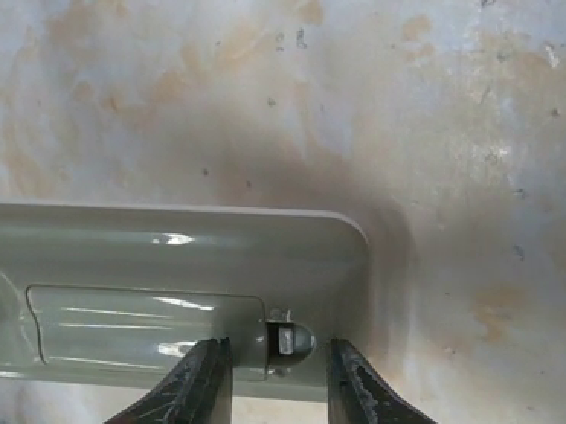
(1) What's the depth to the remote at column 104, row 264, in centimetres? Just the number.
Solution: 15.0
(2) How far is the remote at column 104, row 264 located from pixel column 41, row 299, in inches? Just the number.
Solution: 0.7
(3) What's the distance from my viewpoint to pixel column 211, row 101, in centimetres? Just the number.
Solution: 18.2
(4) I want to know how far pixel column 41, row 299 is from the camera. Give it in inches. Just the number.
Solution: 6.1
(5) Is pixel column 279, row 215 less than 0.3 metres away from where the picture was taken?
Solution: yes
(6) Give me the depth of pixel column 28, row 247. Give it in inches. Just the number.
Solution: 6.0
